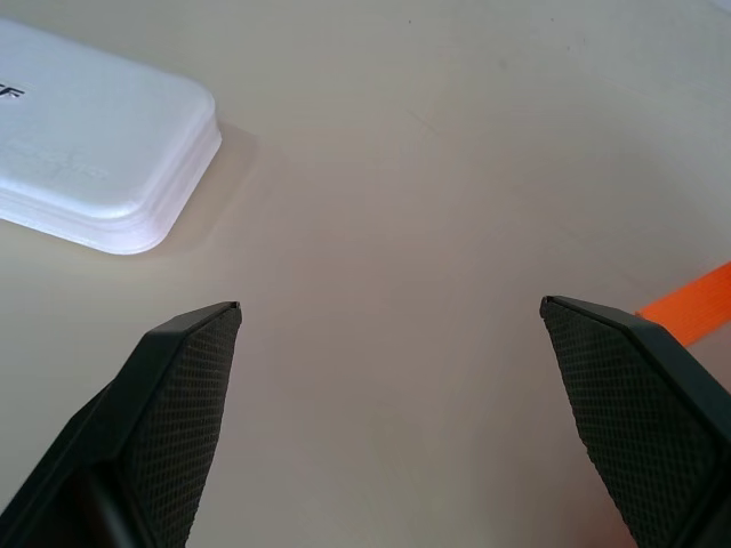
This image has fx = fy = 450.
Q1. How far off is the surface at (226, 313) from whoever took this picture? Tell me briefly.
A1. The depth of the surface at (226, 313) is 3.7 inches.

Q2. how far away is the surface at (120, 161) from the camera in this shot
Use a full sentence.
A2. The distance between the camera and the surface at (120, 161) comes out to 5.9 inches.

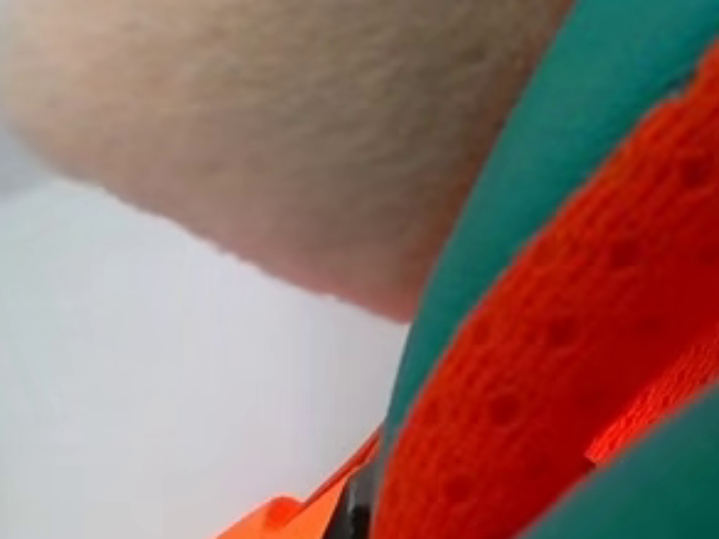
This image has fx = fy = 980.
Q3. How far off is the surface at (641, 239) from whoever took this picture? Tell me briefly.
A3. The depth of the surface at (641, 239) is 2.4 inches.

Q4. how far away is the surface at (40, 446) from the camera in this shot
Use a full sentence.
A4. The distance between the camera and the surface at (40, 446) comes out to 11.4 inches.

